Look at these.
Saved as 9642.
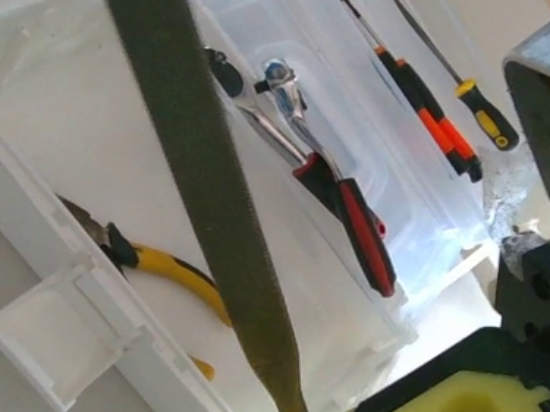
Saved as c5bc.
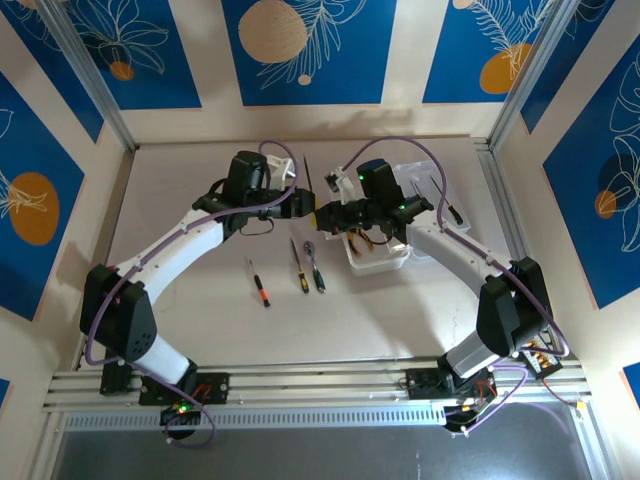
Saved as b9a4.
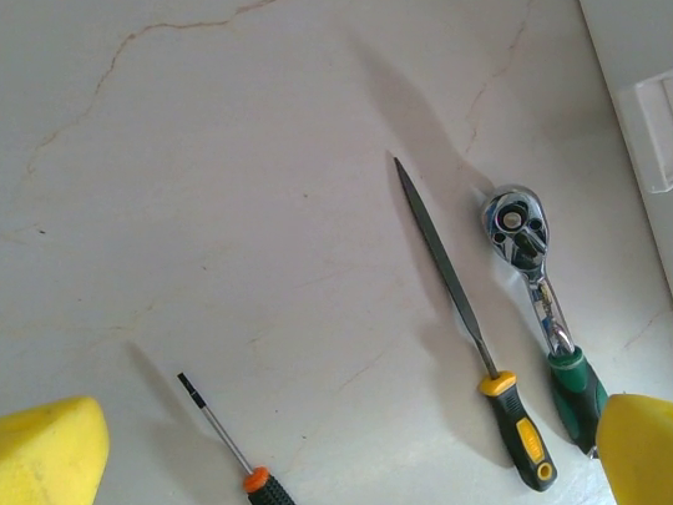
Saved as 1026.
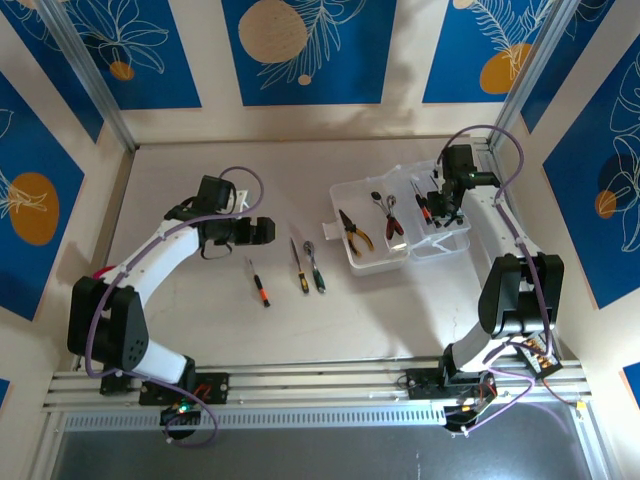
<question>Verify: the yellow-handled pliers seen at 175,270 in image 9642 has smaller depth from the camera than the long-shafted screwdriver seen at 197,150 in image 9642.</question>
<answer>No.</answer>
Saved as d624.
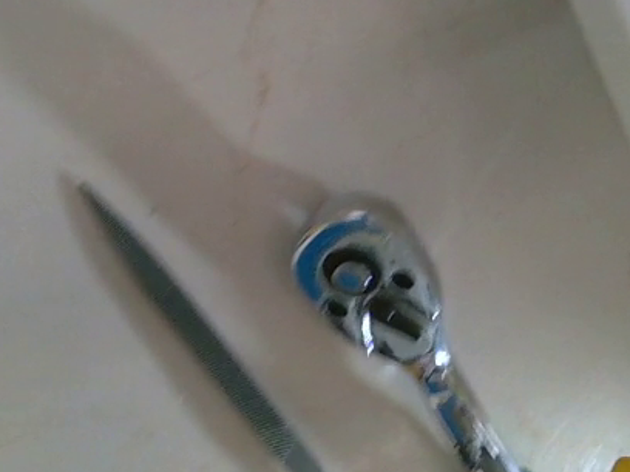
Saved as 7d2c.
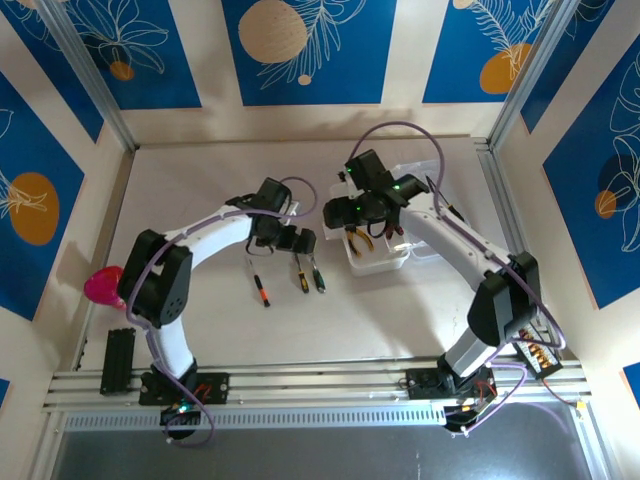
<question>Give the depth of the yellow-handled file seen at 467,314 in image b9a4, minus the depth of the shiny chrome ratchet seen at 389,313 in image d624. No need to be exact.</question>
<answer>0.10 m.</answer>
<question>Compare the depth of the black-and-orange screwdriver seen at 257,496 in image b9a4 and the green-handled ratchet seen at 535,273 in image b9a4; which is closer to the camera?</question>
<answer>The black-and-orange screwdriver.</answer>
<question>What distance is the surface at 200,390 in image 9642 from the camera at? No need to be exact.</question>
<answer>0.25 m.</answer>
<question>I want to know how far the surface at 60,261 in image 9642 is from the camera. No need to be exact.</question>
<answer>0.26 m.</answer>
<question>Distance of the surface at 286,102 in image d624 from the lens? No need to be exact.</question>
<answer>0.14 m.</answer>
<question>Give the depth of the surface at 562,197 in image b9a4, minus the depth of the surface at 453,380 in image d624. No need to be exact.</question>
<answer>0.11 m.</answer>
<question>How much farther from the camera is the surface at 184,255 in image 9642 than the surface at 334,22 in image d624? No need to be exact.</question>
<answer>0.21 m.</answer>
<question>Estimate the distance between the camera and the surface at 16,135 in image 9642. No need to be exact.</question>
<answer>0.32 m.</answer>
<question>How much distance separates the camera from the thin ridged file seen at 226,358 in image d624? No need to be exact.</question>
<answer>0.14 m.</answer>
